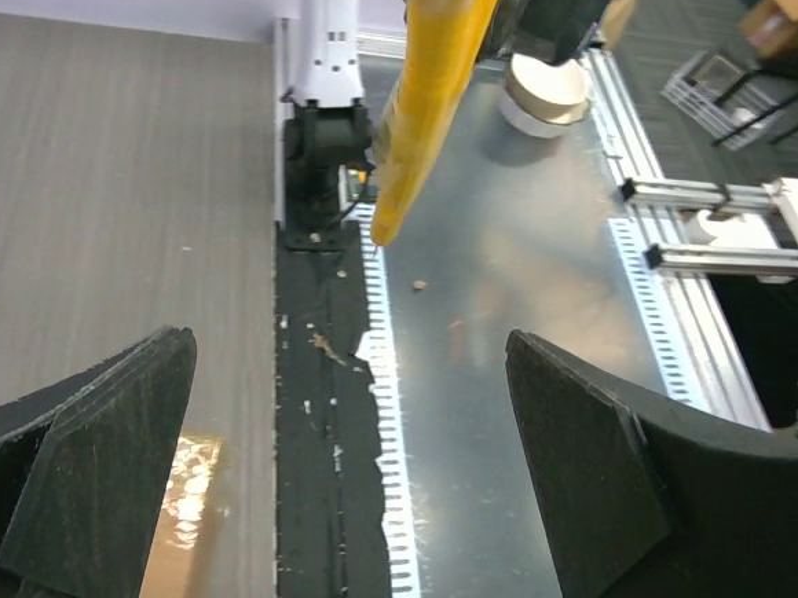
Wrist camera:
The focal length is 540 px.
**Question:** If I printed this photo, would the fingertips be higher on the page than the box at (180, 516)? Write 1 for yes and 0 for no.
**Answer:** 1

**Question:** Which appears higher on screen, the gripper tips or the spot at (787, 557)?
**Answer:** the gripper tips

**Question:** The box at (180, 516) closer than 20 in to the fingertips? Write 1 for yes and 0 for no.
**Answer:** 1

